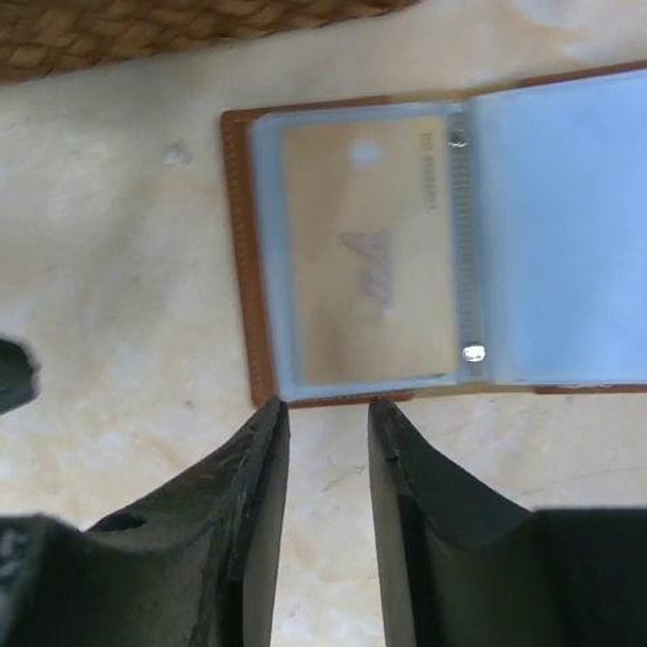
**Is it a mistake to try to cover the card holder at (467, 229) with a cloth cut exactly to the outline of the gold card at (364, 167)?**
yes

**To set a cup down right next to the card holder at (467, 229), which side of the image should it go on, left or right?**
right

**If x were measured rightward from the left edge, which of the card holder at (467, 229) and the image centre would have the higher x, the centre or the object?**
the object

